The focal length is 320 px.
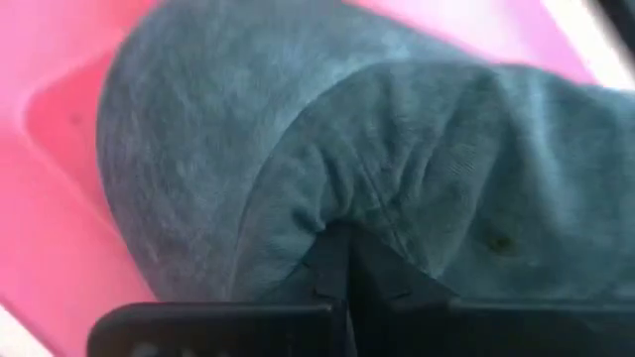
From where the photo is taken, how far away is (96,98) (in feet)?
0.436

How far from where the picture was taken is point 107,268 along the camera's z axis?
0.131m

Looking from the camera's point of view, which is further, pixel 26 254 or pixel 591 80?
pixel 591 80

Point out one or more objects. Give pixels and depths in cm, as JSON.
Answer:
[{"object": "pink tray", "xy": [60, 208], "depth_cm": 12.7}]

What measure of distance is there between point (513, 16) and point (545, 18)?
0.095 feet

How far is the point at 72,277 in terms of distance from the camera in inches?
5.01

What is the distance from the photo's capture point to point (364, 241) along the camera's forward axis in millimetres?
89

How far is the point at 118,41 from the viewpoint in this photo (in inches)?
5.35

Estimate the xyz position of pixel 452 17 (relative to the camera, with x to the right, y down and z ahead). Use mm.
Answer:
(83, -99, 195)

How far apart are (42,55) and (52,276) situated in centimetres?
8.8

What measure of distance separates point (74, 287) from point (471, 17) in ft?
0.826

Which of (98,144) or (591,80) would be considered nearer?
(98,144)

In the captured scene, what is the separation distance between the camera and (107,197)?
0.129 meters

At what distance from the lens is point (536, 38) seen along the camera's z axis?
8.51 inches

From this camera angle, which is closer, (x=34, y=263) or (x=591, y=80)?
(x=34, y=263)

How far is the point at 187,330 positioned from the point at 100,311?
12.4cm

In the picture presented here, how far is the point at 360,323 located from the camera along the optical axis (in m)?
0.077

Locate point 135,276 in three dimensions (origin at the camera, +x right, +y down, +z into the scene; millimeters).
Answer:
(-76, 40, 135)
